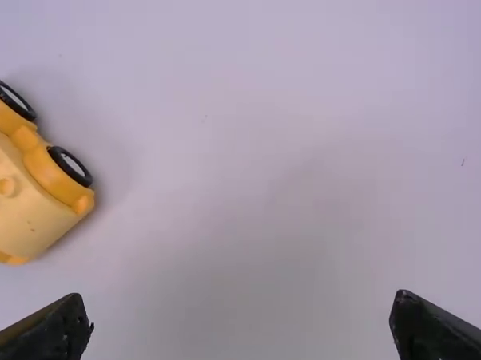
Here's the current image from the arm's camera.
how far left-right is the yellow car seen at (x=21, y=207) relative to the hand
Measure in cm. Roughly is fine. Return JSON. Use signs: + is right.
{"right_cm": -10}
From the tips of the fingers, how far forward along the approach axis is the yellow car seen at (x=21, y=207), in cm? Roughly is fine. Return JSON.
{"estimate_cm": 5}
